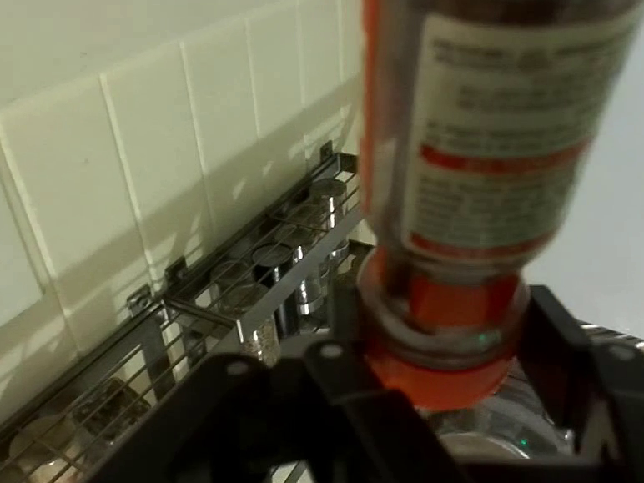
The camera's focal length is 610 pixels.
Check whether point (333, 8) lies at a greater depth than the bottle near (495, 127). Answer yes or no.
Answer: Yes
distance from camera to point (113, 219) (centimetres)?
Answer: Roughly 45.6 centimetres from the viewpoint.
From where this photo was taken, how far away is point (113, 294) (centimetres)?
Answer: Around 47.8 centimetres.
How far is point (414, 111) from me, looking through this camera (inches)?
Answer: Maybe 4.0 inches.
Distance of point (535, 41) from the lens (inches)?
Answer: Close to 3.5 inches.
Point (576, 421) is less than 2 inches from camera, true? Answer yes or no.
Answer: No
